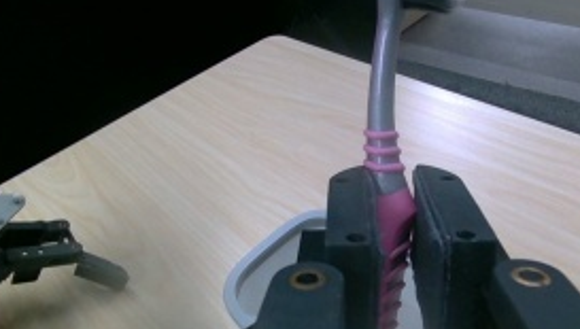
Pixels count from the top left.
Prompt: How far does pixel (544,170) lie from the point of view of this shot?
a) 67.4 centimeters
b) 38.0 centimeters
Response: b)

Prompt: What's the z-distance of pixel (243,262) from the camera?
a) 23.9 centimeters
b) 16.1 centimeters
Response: a)

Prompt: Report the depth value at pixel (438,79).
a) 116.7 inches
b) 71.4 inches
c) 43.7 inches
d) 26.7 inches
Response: b)

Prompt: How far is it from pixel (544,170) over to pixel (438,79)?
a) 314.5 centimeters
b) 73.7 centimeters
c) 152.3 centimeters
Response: c)

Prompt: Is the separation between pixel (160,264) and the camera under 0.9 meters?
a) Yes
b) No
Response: a)

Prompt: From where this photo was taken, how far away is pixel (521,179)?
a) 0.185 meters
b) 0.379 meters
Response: b)

